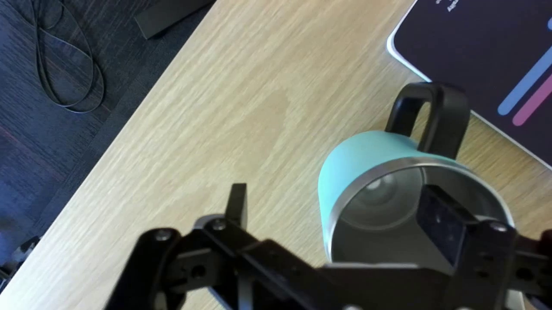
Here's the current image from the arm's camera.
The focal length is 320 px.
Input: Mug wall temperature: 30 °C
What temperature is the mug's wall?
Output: The mug's wall is at 30 °C.
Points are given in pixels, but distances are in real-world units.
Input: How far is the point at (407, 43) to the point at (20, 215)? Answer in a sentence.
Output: The distance from the point at (407, 43) to the point at (20, 215) is 1.454 metres.
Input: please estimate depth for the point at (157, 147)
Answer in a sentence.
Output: From the lens, the point at (157, 147) is about 0.282 metres away.
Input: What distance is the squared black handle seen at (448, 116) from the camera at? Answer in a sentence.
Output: As far as I can tell, the squared black handle seen at (448, 116) is 0.161 metres from the camera.
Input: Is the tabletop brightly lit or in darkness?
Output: Brightly lit
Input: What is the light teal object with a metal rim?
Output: It is a mug lying on its side.
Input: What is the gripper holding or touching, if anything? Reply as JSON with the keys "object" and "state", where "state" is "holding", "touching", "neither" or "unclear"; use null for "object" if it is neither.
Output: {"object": "mug", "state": "unclear"}
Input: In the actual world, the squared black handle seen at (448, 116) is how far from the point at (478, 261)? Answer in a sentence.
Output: The 3D distance between the squared black handle seen at (448, 116) and the point at (478, 261) comes to 0.092 metres.
